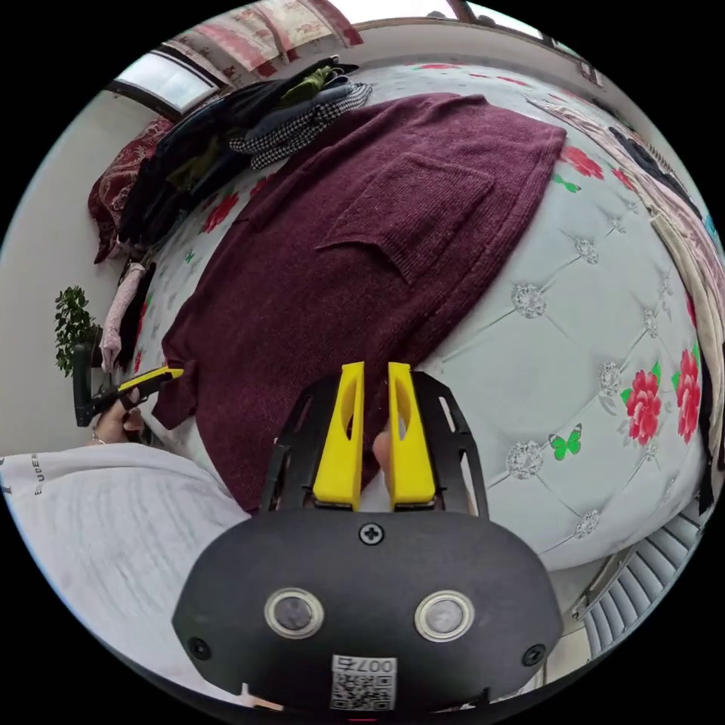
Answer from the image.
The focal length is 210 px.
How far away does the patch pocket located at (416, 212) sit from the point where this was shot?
The camera is 147 mm from the patch pocket located at (416, 212).
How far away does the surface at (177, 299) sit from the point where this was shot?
The camera is 326 mm from the surface at (177, 299).
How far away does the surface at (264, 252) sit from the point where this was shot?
The camera is 216 mm from the surface at (264, 252).
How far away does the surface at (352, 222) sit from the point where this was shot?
The camera is 173 mm from the surface at (352, 222).
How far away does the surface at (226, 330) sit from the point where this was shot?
The camera is 225 mm from the surface at (226, 330).
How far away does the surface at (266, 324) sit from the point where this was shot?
The camera is 200 mm from the surface at (266, 324).
